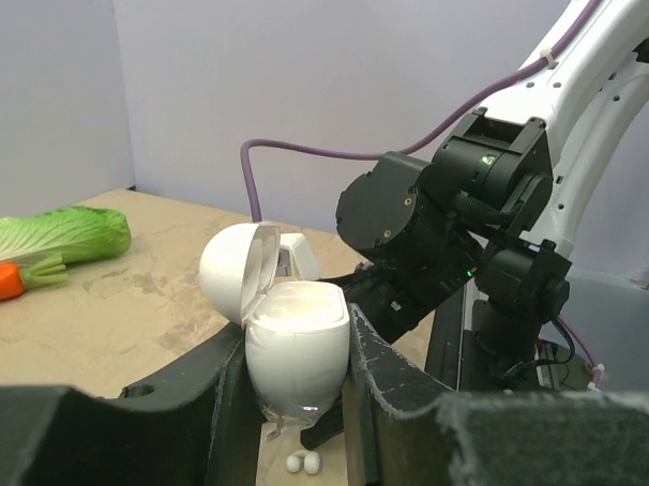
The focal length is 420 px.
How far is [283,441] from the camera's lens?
1.206 feet

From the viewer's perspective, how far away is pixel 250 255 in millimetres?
111

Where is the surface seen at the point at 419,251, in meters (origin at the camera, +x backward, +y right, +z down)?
(-0.254, 0.058, 0.005)

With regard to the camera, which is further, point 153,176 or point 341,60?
point 153,176

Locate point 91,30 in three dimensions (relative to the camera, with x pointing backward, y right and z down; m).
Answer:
(-0.769, -0.430, -0.392)

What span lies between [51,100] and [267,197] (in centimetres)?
40.9

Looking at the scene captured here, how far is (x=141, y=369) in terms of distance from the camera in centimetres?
43.2

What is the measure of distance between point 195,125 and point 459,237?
705mm

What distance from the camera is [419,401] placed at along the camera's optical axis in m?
0.068

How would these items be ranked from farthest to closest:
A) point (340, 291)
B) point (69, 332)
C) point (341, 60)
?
point (341, 60), point (69, 332), point (340, 291)

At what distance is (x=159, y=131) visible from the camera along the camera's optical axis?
0.884 m

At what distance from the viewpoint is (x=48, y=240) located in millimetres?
554

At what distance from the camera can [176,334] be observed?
0.486 meters

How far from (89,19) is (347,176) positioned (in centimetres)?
54.9

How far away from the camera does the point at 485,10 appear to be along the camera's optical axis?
0.609m

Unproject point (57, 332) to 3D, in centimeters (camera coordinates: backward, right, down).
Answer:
(-47.1, -30.4, 10.2)

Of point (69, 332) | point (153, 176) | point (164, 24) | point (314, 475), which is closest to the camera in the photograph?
point (314, 475)

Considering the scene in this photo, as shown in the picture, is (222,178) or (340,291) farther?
(222,178)

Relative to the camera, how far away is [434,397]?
6.9 cm

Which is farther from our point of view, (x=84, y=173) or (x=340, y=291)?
(x=84, y=173)

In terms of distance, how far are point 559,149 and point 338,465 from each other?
311 mm

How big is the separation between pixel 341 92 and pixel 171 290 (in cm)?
43.3

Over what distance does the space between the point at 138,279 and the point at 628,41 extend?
604 millimetres
